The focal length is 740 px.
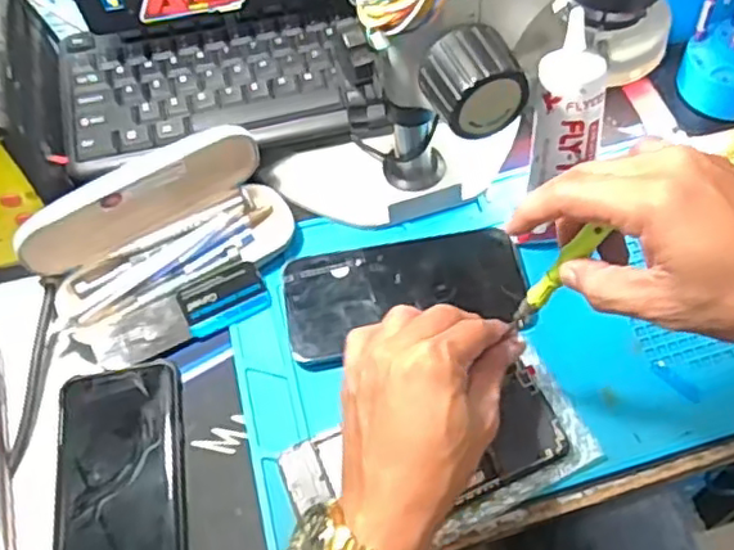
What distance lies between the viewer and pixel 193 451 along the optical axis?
465mm

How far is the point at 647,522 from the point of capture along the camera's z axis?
0.57m

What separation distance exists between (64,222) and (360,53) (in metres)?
0.22

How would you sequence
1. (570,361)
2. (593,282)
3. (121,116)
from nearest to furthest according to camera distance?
(593,282)
(570,361)
(121,116)

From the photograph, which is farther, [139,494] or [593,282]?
[139,494]

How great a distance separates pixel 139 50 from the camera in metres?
0.56

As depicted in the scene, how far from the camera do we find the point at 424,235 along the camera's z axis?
0.53 metres

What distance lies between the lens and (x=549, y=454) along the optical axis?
0.43 metres

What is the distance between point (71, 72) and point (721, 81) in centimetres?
47.7

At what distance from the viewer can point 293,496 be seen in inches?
17.00

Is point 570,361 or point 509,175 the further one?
point 509,175

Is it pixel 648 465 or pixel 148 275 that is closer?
pixel 648 465

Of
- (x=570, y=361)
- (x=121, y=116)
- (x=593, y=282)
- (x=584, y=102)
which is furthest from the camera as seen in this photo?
(x=121, y=116)

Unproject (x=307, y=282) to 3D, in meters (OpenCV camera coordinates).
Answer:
(-0.038, 0.005, 0.507)

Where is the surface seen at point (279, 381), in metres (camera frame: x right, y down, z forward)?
(-0.054, 0.067, 0.481)

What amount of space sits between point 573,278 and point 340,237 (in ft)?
0.74

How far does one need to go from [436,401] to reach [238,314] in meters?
0.18

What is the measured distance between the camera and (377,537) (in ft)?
1.16

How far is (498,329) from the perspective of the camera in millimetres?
417

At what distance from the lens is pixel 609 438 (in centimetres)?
44.2

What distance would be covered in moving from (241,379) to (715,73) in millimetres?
407

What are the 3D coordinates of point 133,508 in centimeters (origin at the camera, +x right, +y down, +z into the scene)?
(-13.1, 13.3, 44.2)

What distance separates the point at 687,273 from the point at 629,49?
0.21m
